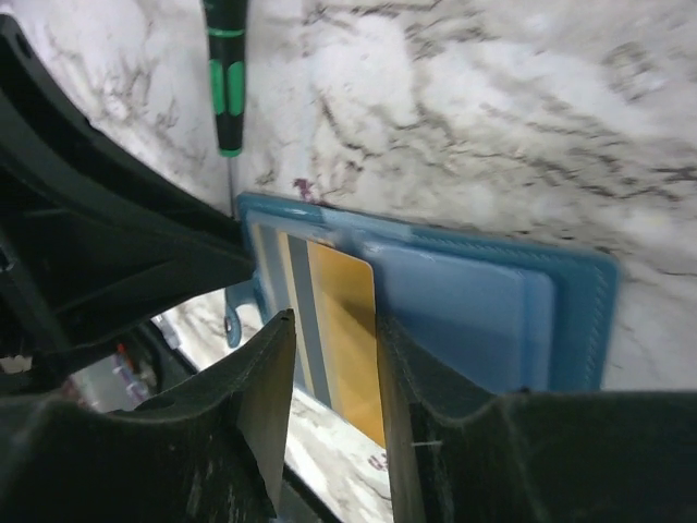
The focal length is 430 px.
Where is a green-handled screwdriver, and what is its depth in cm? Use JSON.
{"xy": [227, 87], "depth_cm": 16.7}
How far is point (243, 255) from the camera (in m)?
0.192
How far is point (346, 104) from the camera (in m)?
0.141
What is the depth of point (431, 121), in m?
0.122
